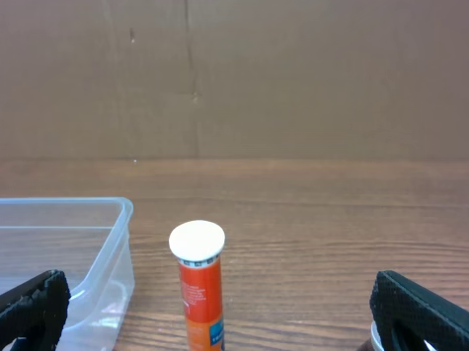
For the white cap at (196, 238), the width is 0.034 m.
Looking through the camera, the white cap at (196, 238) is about 0.198 m away.
